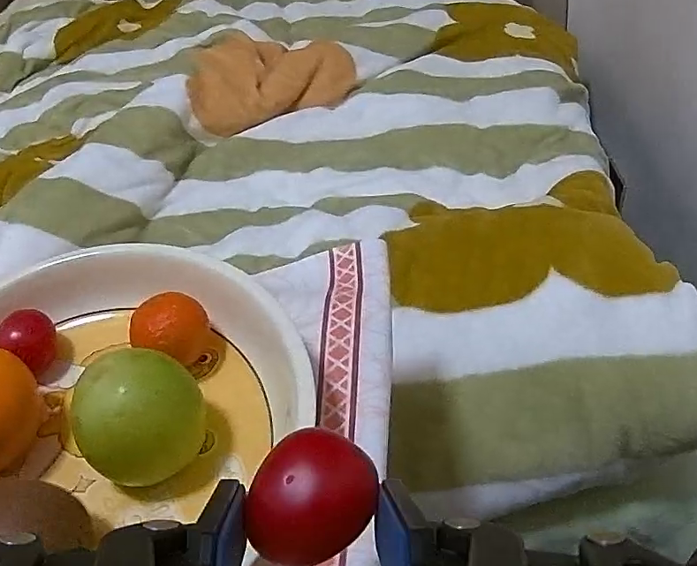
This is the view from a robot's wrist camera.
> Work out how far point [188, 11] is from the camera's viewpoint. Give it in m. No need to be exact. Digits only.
1.03
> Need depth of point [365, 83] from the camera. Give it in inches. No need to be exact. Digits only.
33
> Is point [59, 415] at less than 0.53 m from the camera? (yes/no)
Yes
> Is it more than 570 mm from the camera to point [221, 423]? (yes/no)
No
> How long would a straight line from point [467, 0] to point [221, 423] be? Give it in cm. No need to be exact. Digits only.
95
